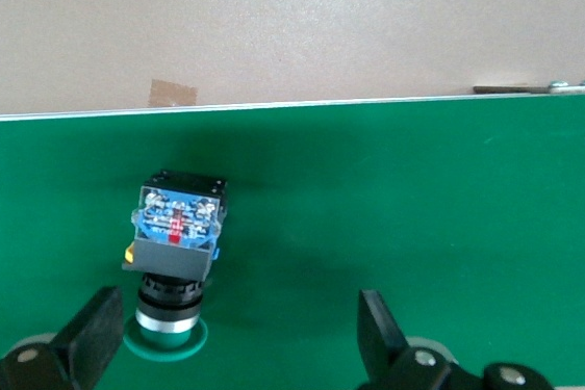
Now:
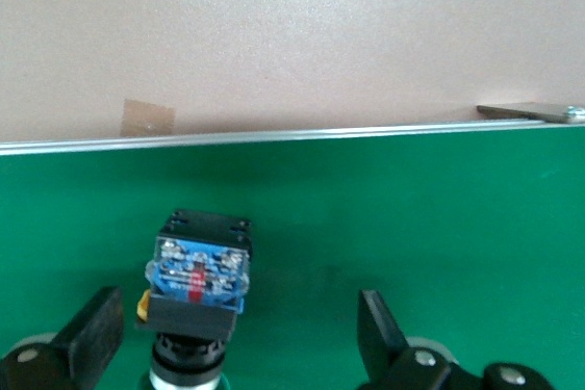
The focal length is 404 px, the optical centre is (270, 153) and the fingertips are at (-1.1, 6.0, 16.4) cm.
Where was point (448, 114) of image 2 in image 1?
[446, 92]
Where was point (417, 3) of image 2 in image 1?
out of view
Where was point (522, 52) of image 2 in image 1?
[515, 37]
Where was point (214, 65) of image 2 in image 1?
[234, 48]
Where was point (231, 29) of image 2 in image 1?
[249, 16]
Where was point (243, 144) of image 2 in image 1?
[244, 109]
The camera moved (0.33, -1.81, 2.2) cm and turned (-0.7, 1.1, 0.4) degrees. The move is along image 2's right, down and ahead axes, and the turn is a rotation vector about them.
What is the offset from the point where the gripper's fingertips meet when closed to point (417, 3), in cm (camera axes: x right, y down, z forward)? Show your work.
Same point in image 1: out of view, so can't triangulate
Depth by eye ≈ 21.6 cm
Right of the camera ≈ 8.0 cm
Down from the camera ≈ -8.1 cm
Offset = (right, down, depth) - fingertips = (8.0, -8.1, 21.6) - (-1.1, 6.0, 16.4) = (9.1, -14.1, 5.2) cm
Would the fingertips close on that exact spot? no
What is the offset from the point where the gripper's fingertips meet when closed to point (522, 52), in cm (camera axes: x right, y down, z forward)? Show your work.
Same point in image 1: (515, 37)
Lens distortion: small
Without the rotation = (515, 37) rotated by (0.7, -1.1, -0.4) degrees = (505, 31)
Shift in y = 31 - 52 = -21 px
Pixels from centre = 31 - 153 = -122 px
Depth = (focal length * move down - pixels from centre * move ahead) / shift = (404 * (-1.81) - (-122) * 2.2) / (-21) = (-731.24 - (-268.4)) / (-21) = -462.84 / (-21) = 22.0 cm
Right of the camera ≈ 13.9 cm
Down from the camera ≈ -5.6 cm
Offset = (right, down, depth) - fingertips = (13.9, -5.6, 22.0) - (-1.1, 6.0, 16.4) = (15.0, -11.6, 5.6) cm
Would the fingertips close on that exact spot? no
